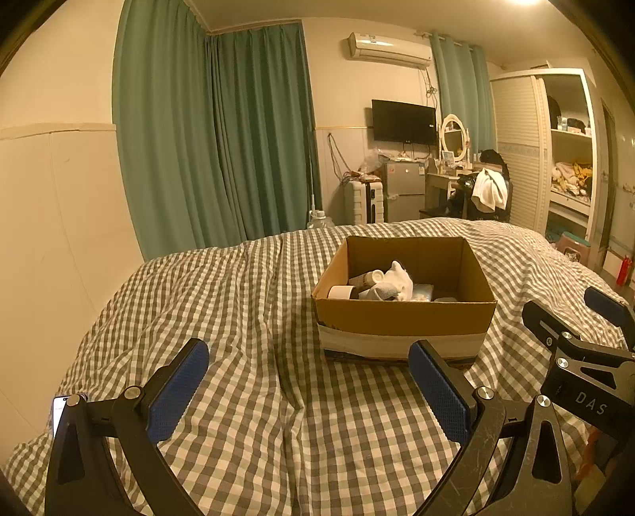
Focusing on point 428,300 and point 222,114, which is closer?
point 428,300

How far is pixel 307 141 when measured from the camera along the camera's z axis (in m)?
2.158

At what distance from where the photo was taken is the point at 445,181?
1853 millimetres

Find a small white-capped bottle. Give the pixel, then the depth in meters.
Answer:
(366, 278), 0.337 meters

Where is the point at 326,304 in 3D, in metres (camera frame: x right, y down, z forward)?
(0.020, 0.039, 0.278)

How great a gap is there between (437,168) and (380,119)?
0.763 meters

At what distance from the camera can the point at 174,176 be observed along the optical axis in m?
1.164

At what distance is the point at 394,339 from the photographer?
10.63 inches

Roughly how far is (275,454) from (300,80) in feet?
8.521

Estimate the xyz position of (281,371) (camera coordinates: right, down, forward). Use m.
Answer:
(-0.038, 0.140, 0.318)

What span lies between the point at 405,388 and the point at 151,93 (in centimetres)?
148.7

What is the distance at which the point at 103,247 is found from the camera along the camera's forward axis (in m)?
0.539

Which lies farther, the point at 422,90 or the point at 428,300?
the point at 422,90

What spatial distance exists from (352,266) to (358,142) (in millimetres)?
2153

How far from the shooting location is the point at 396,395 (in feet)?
0.828

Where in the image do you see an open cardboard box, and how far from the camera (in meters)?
(404,317), 0.252 meters

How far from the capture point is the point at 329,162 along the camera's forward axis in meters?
2.248

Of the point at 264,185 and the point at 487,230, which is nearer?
the point at 487,230

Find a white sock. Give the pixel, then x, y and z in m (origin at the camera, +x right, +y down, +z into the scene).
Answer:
(399, 280), at (0.126, 0.013, 0.325)

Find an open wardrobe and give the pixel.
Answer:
[567,158]

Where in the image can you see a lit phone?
(59, 411)

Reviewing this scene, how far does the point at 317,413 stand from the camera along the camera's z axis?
10.05 inches

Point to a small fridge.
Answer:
(403, 193)
